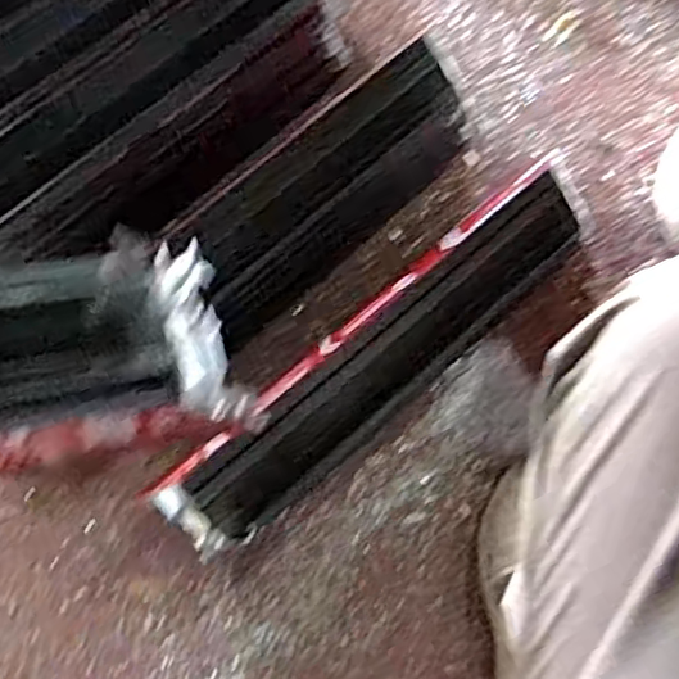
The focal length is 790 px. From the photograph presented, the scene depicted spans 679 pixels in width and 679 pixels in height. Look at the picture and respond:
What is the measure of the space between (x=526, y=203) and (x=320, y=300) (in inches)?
9.89

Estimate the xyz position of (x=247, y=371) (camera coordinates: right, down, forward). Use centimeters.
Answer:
(-9.9, 3.6, 86.8)

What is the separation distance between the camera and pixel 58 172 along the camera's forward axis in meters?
0.79

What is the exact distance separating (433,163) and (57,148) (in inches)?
15.89

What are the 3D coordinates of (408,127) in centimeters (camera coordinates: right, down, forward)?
(7.8, -23.3, 88.0)

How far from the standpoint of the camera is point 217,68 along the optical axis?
32.87 inches

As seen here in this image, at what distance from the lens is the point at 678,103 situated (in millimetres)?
970

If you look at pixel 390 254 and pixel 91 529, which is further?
pixel 390 254

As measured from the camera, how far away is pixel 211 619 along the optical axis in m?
0.78

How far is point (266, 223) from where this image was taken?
863 mm

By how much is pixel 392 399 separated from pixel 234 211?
259mm

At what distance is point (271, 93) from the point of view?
86.3cm

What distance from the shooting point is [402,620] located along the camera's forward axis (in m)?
0.78

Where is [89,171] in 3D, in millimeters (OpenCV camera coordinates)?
(-242, -163, 787)

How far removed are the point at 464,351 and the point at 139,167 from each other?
37.9 centimetres

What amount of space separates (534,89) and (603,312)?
2.268ft

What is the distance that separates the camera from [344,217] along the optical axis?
0.89 metres

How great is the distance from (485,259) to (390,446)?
215mm

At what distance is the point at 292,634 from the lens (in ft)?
2.53
